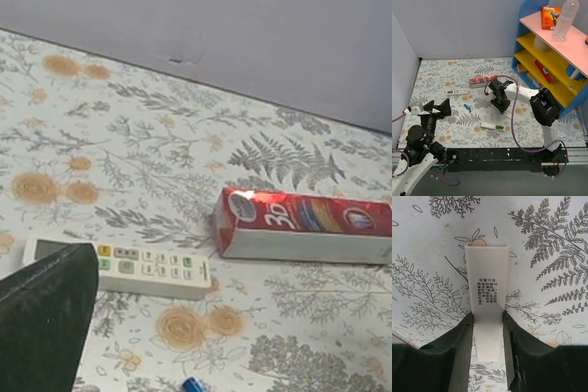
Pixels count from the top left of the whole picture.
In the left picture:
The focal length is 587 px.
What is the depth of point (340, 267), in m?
0.60
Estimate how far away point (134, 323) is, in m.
0.46
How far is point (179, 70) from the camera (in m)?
0.76
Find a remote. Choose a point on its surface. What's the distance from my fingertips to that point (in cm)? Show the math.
Where the fingertips would meet: pixel (267, 261), depth ~ 14.9 cm
Remote: pixel (154, 270), depth ~ 47.6 cm
Forward = object depth - fingertip depth = 47.6 - 14.9 = 32.7 cm
Right of the fingertips ~ -9.5 cm
Down from the fingertips ~ 4.7 cm
Distance = sqrt(forward**2 + right**2 + down**2) = sqrt(32.7**2 + (-9.5)**2 + 4.7**2) = 34.4 cm
